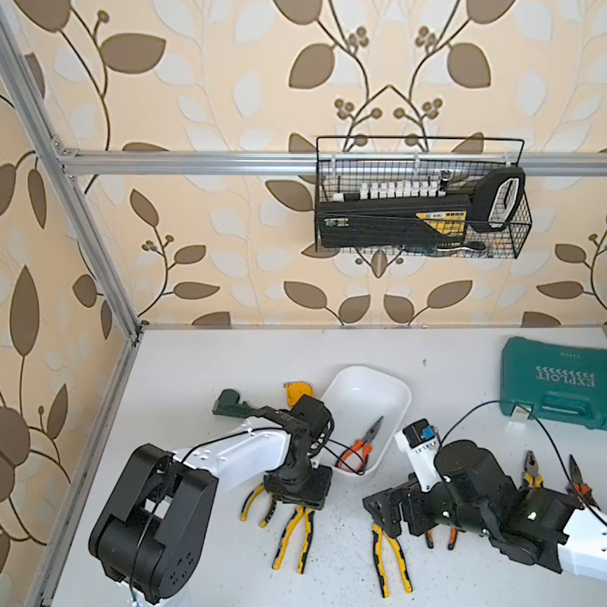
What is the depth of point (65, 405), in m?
1.014
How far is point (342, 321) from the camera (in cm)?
126.0
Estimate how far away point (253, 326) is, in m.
1.263
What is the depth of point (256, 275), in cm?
114.5
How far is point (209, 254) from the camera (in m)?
1.111
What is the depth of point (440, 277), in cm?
115.9
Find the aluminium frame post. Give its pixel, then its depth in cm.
(136, 322), 125.1 cm
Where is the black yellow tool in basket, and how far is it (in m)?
(455, 210), 0.822 m
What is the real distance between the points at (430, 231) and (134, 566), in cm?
66.5
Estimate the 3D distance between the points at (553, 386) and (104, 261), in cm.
98.3
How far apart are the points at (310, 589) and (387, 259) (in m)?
0.684
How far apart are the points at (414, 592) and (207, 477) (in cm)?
48.7
